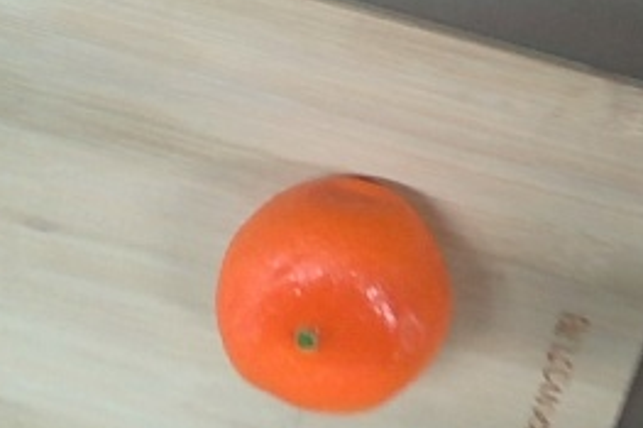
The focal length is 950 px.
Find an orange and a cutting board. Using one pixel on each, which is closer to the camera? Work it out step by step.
Orange: at (336, 284), depth ≈ 28.5 cm
Cutting board: at (145, 94), depth ≈ 32.6 cm
Comparison: 28.5 < 32.6
Closer to the camera: orange
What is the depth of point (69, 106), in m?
0.330
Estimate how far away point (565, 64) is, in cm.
31.4
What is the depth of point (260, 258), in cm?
28.9
